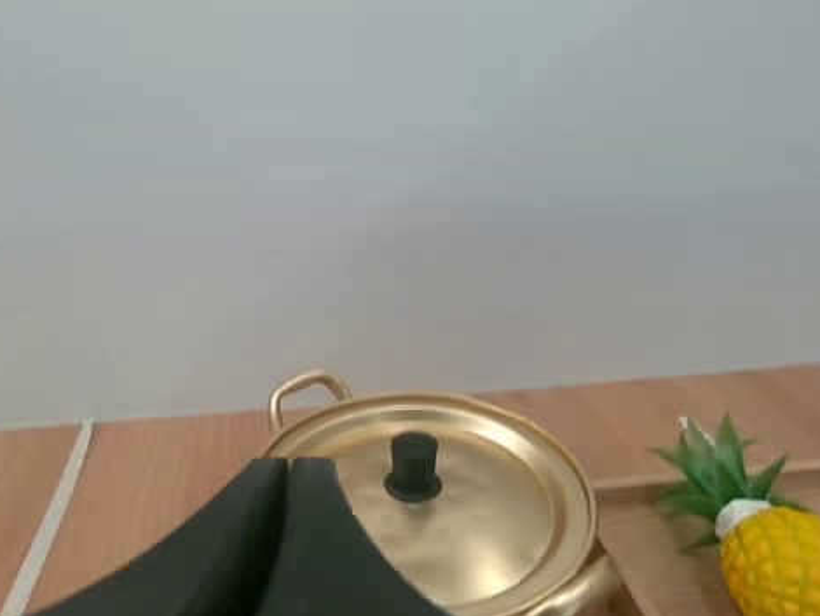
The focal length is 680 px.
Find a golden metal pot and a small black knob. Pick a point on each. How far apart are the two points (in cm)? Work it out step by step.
Golden metal pot: at (494, 541), depth ≈ 30.1 cm
Small black knob: at (412, 480), depth ≈ 32.0 cm
Gap across the image ≈ 4.2 cm
Depth gap = 32.0 − 30.1 = 1.9 cm
Straight-line distance = √(gap across the image² + depth gap²) = √(4.2² + 1.9²) = 4.6 cm
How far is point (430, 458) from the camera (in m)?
0.317
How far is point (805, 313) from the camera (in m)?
0.561
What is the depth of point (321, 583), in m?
0.072
